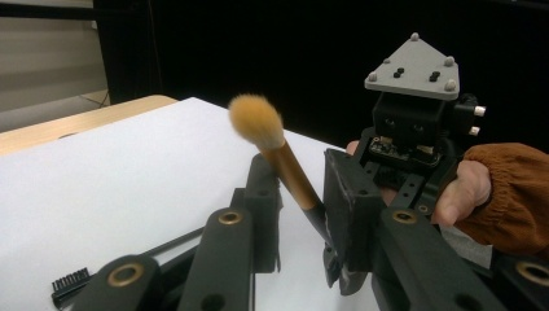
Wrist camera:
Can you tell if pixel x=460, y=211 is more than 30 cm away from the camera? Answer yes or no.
No
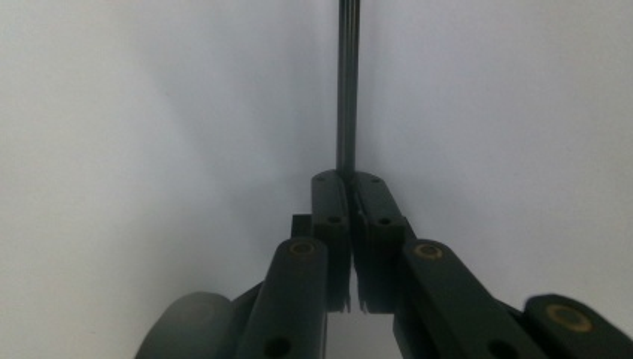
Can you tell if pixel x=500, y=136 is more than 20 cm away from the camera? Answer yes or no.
No
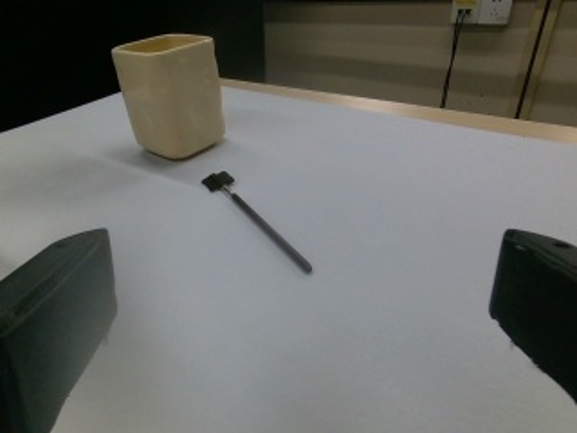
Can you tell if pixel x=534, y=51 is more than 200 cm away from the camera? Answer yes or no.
No
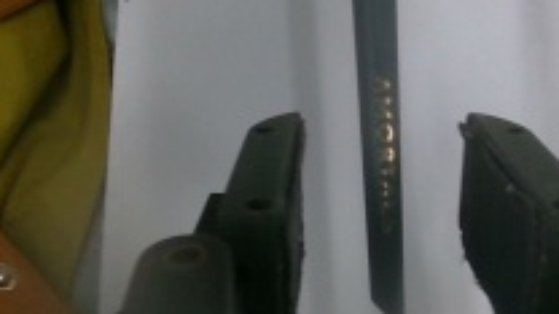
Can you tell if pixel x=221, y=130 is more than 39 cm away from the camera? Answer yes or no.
No
